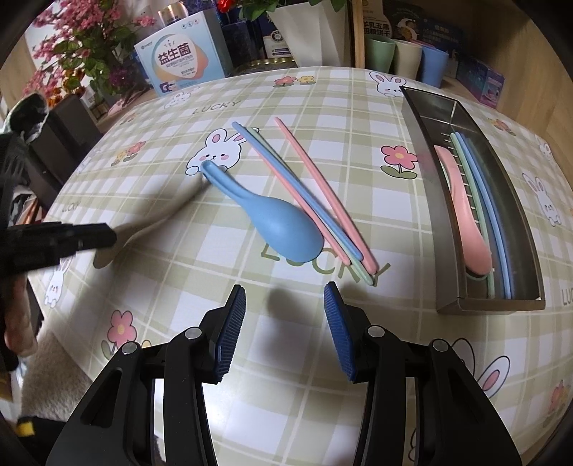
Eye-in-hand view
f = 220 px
Q1. Need depth of point (432, 187) from the camera. Round it. Answer in a sentence.
A1. By my estimate, point (432, 187) is 15cm from the camera.

Q2. Which has more distance from the camera: point (275, 120) or point (140, 315)? Answer in a sentence.
A2. Between point (275, 120) and point (140, 315), the one that lies farther from the camera is point (275, 120).

Q3. How far from the camera would you say point (338, 244) is? Round it. Answer in a sentence.
A3. In camera coordinates, point (338, 244) has a depth of 16cm.

Q4. Point (284, 252) is how far from the camera? Round it. Answer in a sentence.
A4. By my estimate, point (284, 252) is 15cm from the camera.

Q5. Along the viewing direction, how far away is point (149, 406)? Round it. Answer in a sentence.
A5. The camera's distance to point (149, 406) comes out to 5cm.

Q6. how about point (316, 396), is it farther than 4cm from the camera
True or false?
A6. true

Q7. Give an estimate of the distance between point (432, 187) and point (149, 406). Round it. Answer in a sentence.
A7. Point (149, 406) lies at a distance from point (432, 187) of about 22cm.

